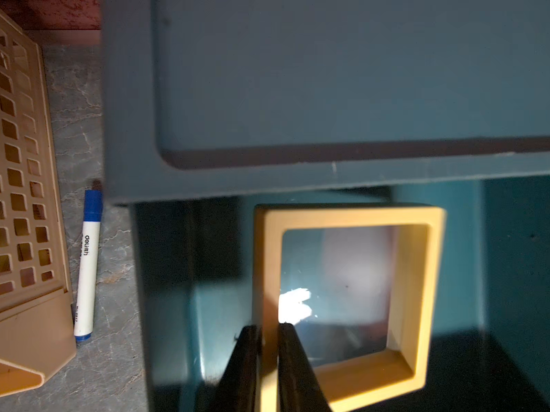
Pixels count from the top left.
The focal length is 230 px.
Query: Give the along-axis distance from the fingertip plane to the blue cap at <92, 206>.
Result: ~15.4 cm
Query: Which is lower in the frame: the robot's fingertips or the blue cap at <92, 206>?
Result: the robot's fingertips
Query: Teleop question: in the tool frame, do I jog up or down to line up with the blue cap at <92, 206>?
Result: down
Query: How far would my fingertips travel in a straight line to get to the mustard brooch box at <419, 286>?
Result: ~7.8 cm
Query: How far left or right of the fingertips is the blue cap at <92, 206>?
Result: 18.4 cm left
